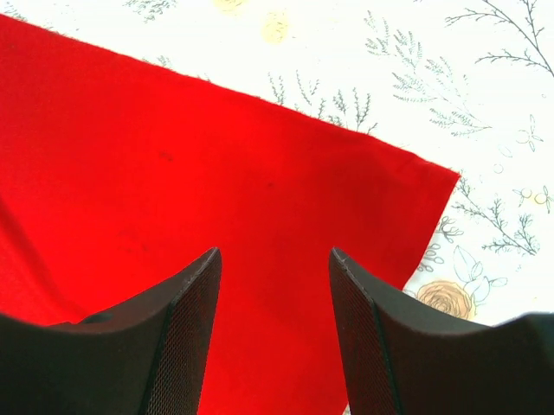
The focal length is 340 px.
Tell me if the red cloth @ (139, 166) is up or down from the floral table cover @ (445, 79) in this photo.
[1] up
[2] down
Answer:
[2] down
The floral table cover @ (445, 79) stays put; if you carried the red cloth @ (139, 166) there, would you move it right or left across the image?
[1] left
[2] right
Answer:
[2] right
